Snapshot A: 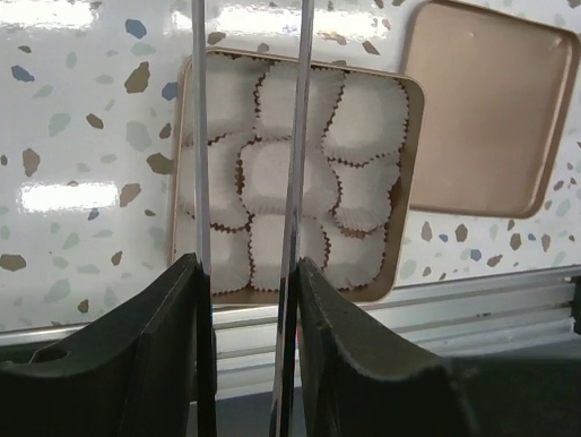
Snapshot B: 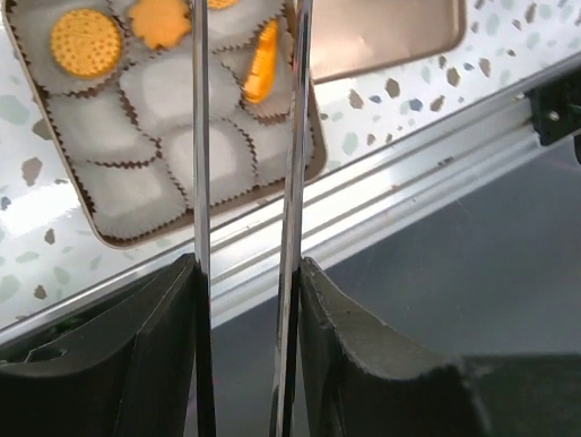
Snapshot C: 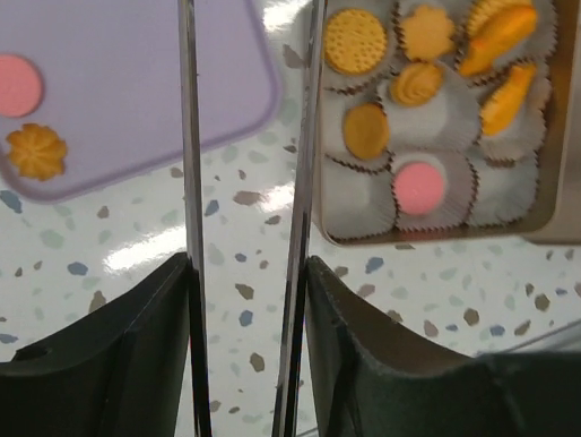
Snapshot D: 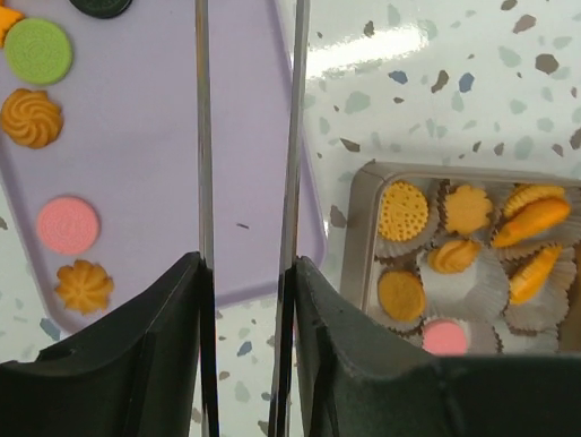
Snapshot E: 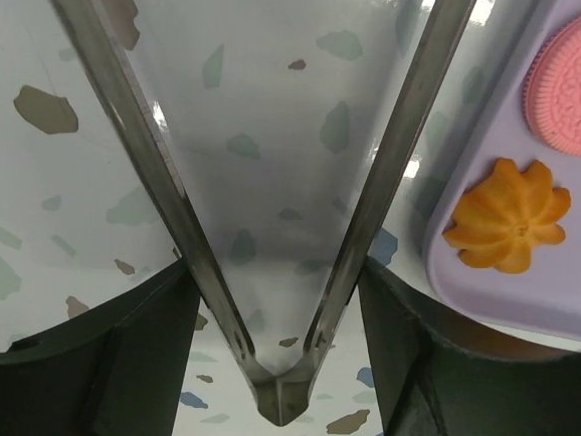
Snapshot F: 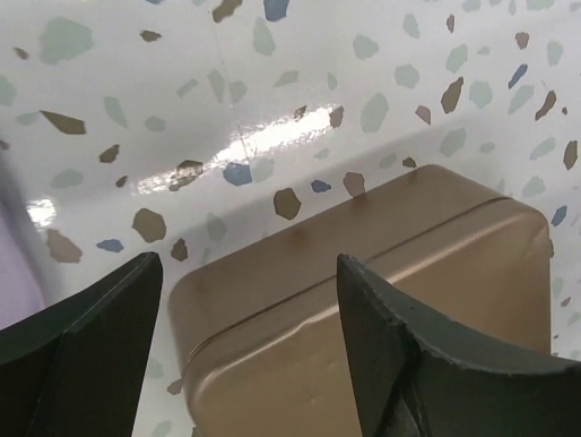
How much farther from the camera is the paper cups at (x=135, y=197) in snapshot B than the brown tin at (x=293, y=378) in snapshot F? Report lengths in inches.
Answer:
6.9 inches
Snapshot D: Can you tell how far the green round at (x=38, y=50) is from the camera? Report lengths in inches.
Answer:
11.8 inches
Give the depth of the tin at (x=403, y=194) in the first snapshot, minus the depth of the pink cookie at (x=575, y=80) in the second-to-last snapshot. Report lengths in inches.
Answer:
9.7 inches
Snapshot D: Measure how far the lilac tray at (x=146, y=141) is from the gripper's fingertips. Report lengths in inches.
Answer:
8.1 inches
